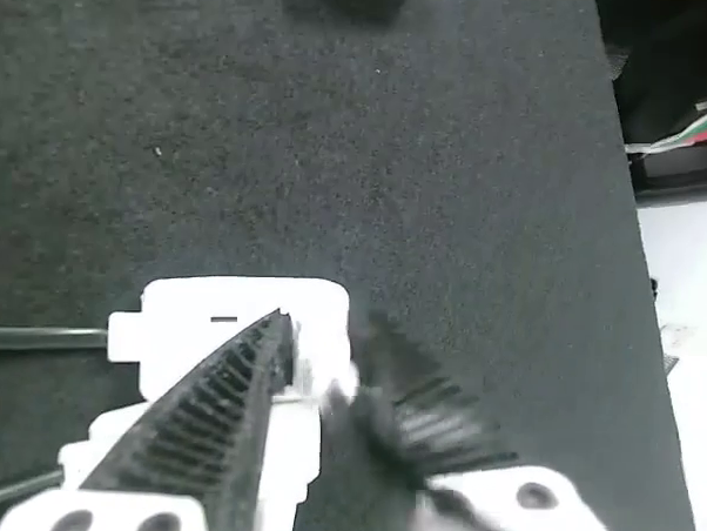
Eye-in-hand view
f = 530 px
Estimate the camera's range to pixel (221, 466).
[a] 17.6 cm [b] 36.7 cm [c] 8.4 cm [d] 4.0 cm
c
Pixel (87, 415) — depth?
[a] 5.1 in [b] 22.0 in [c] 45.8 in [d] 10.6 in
a
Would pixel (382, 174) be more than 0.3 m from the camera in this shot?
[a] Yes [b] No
b
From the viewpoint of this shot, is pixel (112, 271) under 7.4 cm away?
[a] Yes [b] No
b
